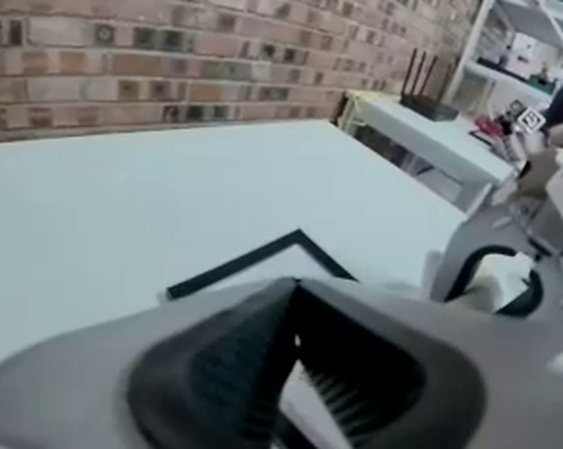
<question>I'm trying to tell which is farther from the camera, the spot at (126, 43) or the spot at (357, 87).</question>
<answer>Comparing the spot at (357, 87) and the spot at (126, 43), the more distant object is the spot at (357, 87).</answer>
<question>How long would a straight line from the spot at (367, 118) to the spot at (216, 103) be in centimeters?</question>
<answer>Measured point to point, the spot at (367, 118) and the spot at (216, 103) are 52.7 centimetres apart.</answer>
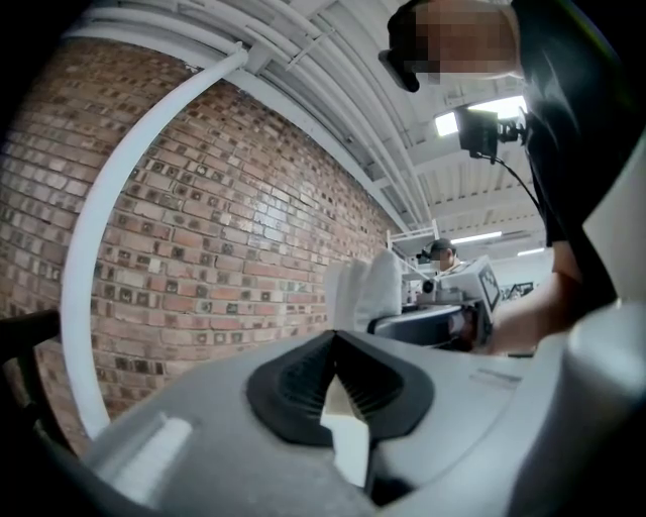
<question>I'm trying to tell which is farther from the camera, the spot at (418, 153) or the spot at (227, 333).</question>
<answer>Comparing the spot at (227, 333) and the spot at (418, 153), the more distant object is the spot at (418, 153).</answer>
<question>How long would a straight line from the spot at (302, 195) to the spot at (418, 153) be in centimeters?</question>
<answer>Measured point to point, the spot at (302, 195) and the spot at (418, 153) are 151.1 centimetres apart.</answer>
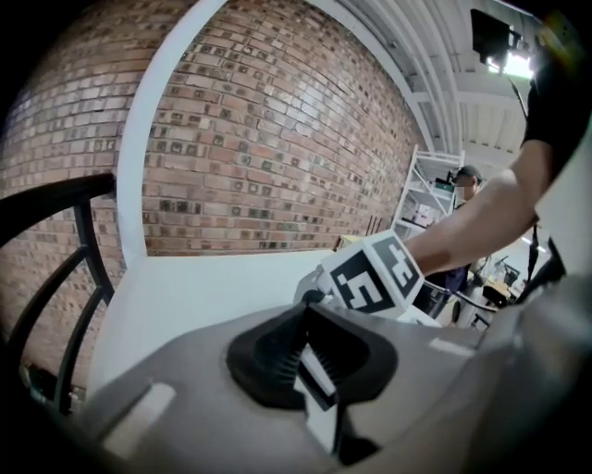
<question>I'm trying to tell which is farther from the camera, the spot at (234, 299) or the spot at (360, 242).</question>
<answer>Comparing the spot at (360, 242) and the spot at (234, 299), the more distant object is the spot at (234, 299).</answer>
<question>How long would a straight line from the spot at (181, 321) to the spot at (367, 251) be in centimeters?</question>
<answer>Measured point to point, the spot at (181, 321) and the spot at (367, 251) are 32.3 centimetres apart.</answer>
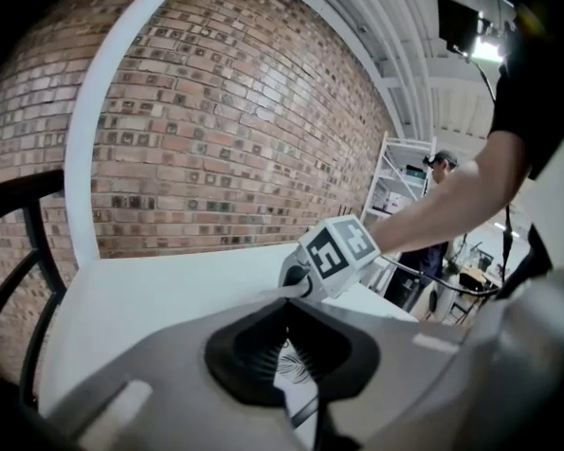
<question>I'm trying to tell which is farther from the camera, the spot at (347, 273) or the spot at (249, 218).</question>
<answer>Comparing the spot at (249, 218) and the spot at (347, 273), the more distant object is the spot at (249, 218).</answer>
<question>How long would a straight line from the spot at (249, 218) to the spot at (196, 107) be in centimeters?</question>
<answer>Measured point to point, the spot at (249, 218) and the spot at (196, 107) are 58.7 centimetres apart.</answer>
